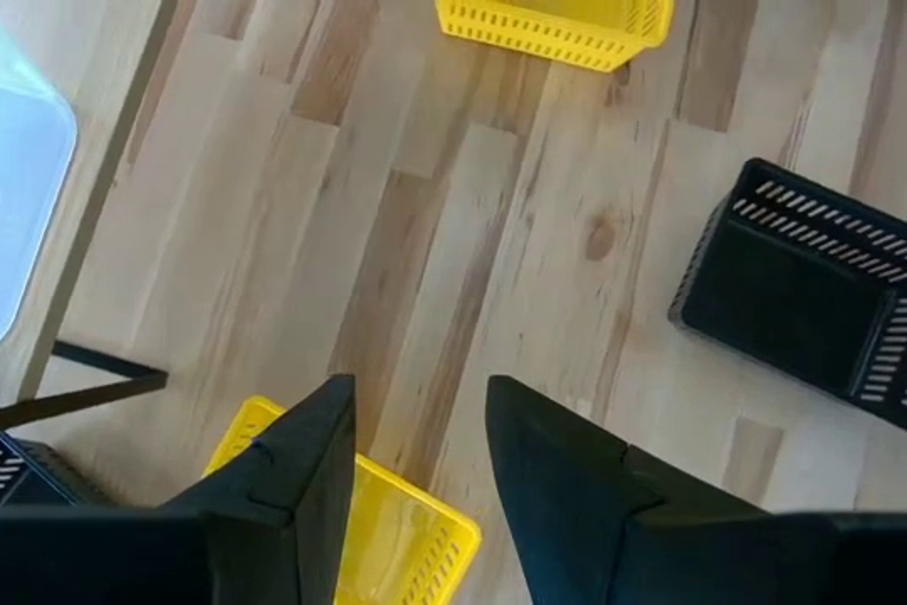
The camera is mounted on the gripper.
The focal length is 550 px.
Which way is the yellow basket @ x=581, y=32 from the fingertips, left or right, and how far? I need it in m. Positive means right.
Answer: 0.119
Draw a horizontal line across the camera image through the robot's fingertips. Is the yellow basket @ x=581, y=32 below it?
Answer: no
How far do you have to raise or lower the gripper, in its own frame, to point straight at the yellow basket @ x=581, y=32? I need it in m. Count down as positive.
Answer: -0.104
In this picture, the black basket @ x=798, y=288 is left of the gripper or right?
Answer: right
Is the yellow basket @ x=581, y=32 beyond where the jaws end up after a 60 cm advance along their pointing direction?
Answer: no
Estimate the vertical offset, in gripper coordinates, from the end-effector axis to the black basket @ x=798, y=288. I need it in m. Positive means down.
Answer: 0.058
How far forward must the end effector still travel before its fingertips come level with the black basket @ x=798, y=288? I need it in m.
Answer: 0.254
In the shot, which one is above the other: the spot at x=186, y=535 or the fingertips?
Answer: the fingertips
